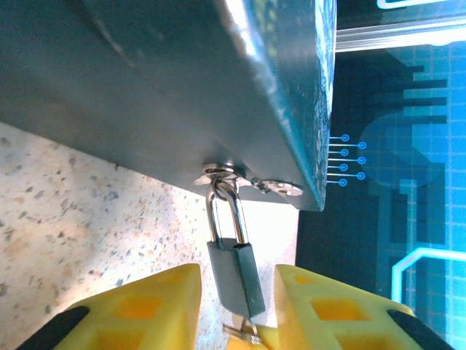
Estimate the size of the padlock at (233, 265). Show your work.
Physical span ~ 4.8 cm
Endpoints: (214, 181), (246, 317)
Apparent span = sqrt((246 - 214)**2 + (317 - 181)**2) = 140 px
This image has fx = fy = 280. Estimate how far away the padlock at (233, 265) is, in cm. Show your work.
Depth = focal length * physical span / apparent span = 280 * 4.8 / 140 = 9.6 cm
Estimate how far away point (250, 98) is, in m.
0.043
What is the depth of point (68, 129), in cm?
7.4
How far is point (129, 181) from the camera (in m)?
0.119
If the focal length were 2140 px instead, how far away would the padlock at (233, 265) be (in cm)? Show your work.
Depth = focal length * physical span / apparent span = 2140 * 4.8 / 140 = 73.4 cm
